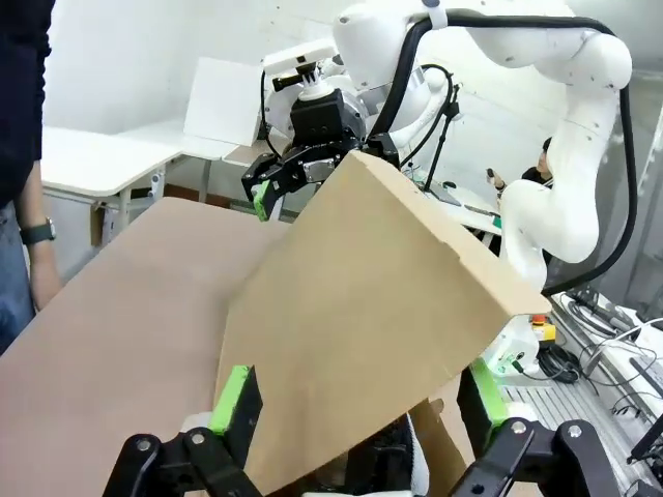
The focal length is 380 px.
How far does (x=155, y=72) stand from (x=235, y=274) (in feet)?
8.436

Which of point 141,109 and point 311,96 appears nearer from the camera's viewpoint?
point 311,96

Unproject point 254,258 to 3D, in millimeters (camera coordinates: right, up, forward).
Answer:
(-132, -7, 622)

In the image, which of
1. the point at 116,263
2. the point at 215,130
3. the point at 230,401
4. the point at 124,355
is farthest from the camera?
the point at 215,130

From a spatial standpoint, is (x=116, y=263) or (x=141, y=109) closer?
(x=116, y=263)

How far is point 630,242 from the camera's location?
2444mm

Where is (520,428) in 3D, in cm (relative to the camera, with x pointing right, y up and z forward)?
(5.3, -4.9, 8.8)

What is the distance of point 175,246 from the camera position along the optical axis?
0.576 meters

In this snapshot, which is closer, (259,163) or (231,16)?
(259,163)

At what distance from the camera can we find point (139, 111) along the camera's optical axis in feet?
7.527

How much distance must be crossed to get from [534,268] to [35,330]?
2.649 feet

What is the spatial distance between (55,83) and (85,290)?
1459 millimetres

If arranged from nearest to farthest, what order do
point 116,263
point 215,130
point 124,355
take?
point 124,355 → point 116,263 → point 215,130

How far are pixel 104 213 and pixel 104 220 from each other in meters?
0.032

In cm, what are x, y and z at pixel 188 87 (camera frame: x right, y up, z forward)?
(-118.2, 136.4, 271.0)

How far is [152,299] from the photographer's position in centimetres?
44.3

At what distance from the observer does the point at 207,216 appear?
2.370ft

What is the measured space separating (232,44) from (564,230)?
2.868m

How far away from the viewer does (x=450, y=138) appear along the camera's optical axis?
10.415 feet

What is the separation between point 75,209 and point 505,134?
3.411m

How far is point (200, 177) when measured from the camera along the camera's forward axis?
2725 mm

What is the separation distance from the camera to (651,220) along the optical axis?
88.22 inches

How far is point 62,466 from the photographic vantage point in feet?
0.682
